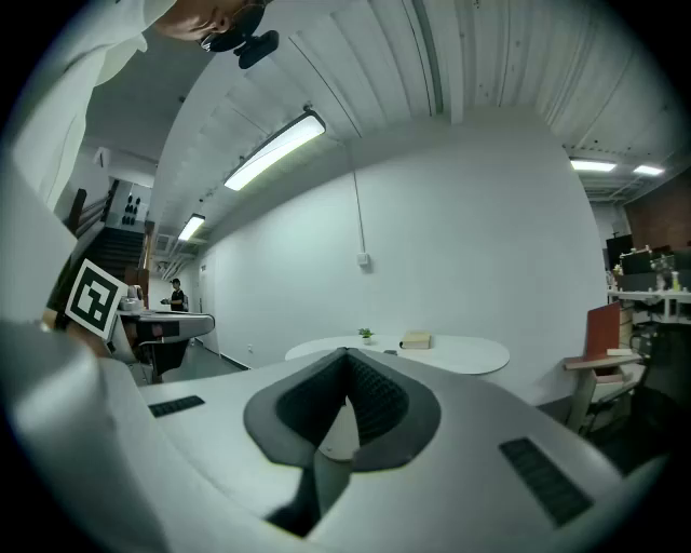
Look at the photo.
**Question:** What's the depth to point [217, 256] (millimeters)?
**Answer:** Approximately 2888 mm

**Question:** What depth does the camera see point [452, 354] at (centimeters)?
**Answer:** Approximately 64.8 cm

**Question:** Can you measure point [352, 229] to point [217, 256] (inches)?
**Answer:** Approximately 124.3 in

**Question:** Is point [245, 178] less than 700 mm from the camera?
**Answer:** No

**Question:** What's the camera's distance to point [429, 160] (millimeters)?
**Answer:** Approximately 1109 mm

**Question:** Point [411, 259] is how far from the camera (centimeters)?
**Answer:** Approximately 114.2 cm

